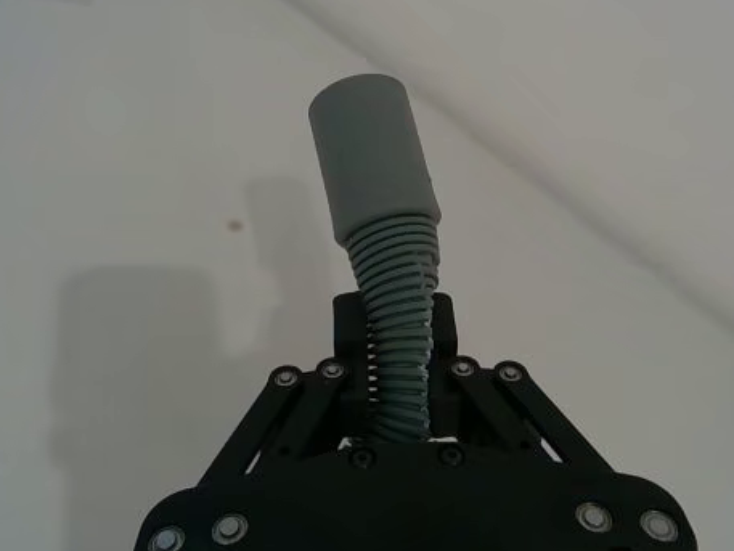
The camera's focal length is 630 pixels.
[INFO] viewer distance to the point at <143, 21>: 30.3 cm
[INFO] camera-nearest of the point at <32, 408> and the point at <559, 291>: The point at <32, 408>
[INFO] estimated depth of the point at <114, 31>: 29.4 cm
